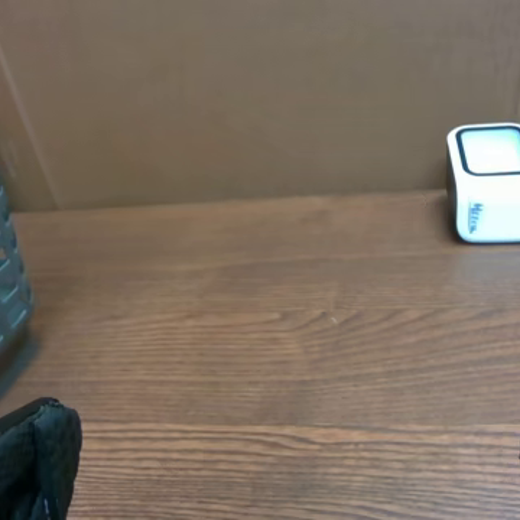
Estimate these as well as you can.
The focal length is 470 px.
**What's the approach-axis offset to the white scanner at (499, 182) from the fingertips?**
Roughly 36.4 cm.

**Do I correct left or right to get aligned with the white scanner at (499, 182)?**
Right.

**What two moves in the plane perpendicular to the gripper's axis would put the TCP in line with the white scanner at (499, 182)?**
Right 19.3 cm and down 5.6 cm.

